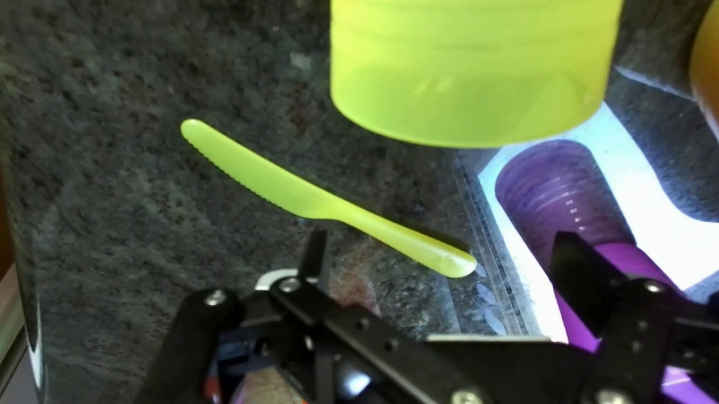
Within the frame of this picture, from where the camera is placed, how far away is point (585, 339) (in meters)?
0.217

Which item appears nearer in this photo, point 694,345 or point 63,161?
point 694,345

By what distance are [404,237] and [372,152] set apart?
0.188 feet

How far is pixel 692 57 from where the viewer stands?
6.17 inches

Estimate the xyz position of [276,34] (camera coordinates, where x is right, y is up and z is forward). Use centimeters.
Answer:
(-3.0, 6.0, 14.6)

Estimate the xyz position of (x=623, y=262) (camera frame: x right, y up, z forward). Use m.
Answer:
(0.143, -0.032, 0.227)

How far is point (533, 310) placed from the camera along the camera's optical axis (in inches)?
11.54

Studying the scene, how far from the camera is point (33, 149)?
0.567ft

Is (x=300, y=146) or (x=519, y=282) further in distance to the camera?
(x=519, y=282)

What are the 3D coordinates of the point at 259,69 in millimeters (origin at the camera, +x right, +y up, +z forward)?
(-39, 50, 155)

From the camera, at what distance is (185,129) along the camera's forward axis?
169mm

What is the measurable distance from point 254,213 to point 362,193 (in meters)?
0.055

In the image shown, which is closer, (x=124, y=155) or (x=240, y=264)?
(x=124, y=155)

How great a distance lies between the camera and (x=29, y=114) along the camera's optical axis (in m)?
0.162

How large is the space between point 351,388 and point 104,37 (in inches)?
5.55

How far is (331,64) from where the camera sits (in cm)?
15.5

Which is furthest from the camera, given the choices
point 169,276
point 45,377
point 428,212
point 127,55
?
point 45,377

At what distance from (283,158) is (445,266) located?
115 millimetres

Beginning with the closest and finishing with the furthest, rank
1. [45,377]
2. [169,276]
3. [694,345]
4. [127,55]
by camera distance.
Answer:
1. [694,345]
2. [127,55]
3. [169,276]
4. [45,377]

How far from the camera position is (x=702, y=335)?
110 mm

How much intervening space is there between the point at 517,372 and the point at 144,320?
0.838 feet

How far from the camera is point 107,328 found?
0.893ft

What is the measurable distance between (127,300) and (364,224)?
157 millimetres
